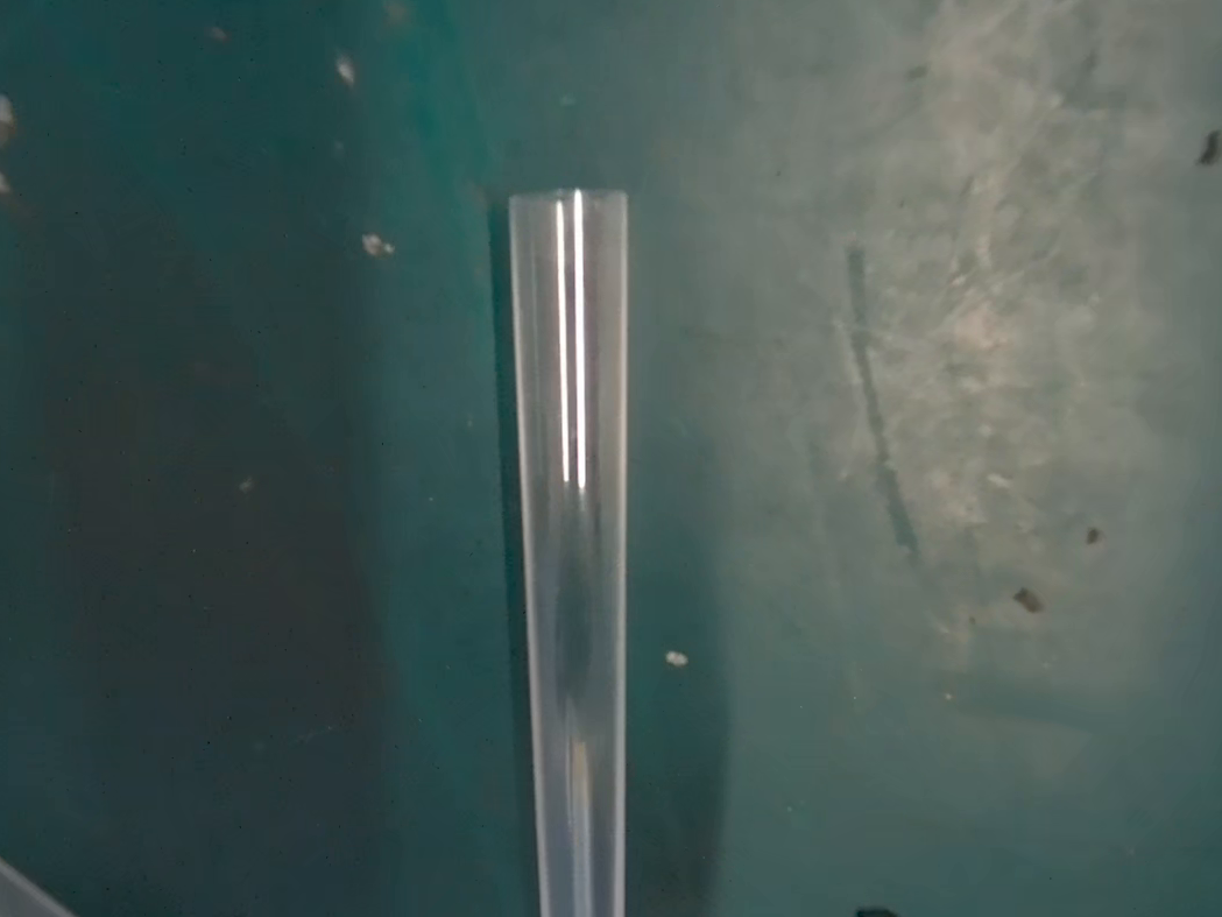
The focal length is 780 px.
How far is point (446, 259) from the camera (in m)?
0.111
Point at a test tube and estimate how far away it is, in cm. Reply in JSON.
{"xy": [571, 231], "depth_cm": 10.7}
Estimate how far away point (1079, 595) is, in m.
0.116
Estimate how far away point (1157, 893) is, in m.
0.128
